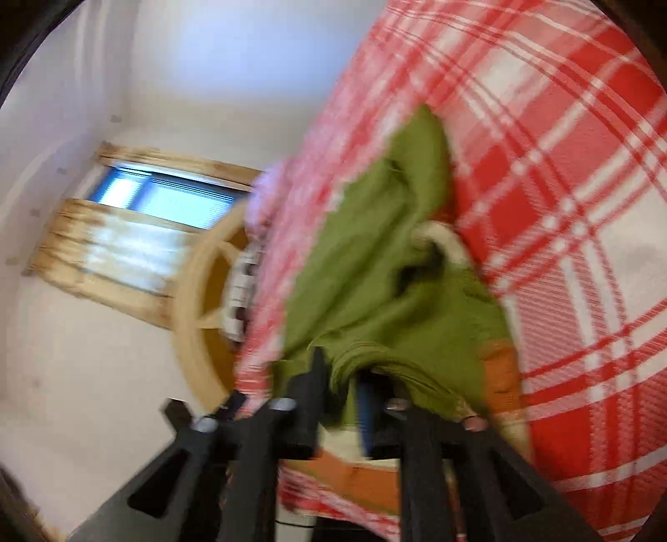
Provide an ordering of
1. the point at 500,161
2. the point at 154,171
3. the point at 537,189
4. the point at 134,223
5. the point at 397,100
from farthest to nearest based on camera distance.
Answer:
the point at 154,171 → the point at 134,223 → the point at 397,100 → the point at 500,161 → the point at 537,189

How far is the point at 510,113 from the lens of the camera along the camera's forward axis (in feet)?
0.399

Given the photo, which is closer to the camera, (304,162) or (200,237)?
(304,162)

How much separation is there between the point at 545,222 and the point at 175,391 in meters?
1.726

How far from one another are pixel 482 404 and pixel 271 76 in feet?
7.925

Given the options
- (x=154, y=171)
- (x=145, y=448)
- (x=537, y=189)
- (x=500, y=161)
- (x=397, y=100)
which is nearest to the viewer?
(x=537, y=189)

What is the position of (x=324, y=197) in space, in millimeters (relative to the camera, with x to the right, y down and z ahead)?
(-27, -198, 545)

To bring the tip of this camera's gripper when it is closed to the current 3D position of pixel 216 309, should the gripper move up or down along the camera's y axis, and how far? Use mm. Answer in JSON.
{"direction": "down", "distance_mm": 114}

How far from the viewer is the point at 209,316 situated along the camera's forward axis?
1.509m

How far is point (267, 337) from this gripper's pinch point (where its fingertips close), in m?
0.696

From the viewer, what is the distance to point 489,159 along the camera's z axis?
0.142 metres

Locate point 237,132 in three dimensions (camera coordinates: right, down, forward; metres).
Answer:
(-0.955, -1.489, 2.017)

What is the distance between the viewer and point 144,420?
1070mm

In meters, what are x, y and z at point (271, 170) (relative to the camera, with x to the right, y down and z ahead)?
(-0.461, -0.819, 1.643)

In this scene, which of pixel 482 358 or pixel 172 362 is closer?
pixel 482 358

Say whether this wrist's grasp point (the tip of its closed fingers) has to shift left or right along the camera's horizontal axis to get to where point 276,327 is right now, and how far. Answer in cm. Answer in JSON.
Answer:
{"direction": "left", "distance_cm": 16.6}

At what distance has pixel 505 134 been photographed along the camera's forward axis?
127 millimetres

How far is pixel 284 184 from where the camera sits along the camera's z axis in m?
1.482

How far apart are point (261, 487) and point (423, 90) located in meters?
0.379

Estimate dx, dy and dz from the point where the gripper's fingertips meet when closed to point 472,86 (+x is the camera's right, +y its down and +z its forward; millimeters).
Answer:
(127, -224, 30)

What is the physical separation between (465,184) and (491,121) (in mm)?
61

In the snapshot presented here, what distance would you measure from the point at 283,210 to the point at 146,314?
1132 mm

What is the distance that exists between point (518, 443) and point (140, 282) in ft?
6.350

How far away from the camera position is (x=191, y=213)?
1853 mm

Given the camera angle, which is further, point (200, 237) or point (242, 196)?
point (242, 196)

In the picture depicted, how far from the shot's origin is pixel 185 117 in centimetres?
176.3

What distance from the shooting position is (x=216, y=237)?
1708 mm
